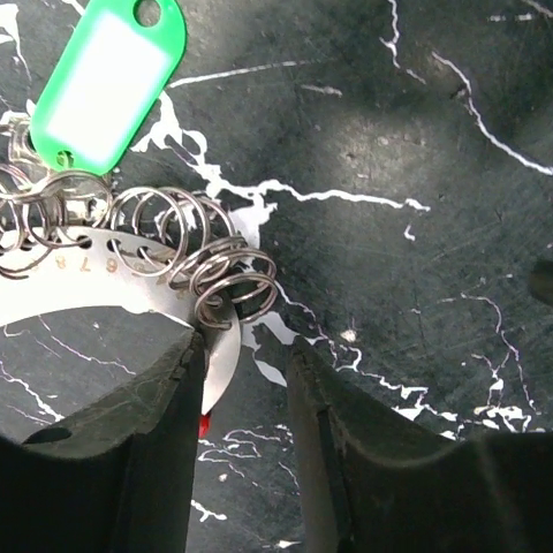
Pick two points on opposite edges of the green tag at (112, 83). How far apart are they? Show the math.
True size ~ 2.3 cm
Edges: (61, 56), (153, 105)
Apparent size = sqrt((153 - 61)**2 + (105 - 56)**2) = 104 px
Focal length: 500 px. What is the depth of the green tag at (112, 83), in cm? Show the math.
Distance from the camera = focal length * true size / apparent size = 500 * 2.3 / 104 = 11.1 cm
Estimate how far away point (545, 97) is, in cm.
11.7
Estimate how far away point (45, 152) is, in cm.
12.5
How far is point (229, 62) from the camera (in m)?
0.116
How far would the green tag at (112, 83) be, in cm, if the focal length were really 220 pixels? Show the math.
Distance from the camera = focal length * true size / apparent size = 220 * 2.3 / 104 = 4.9 cm
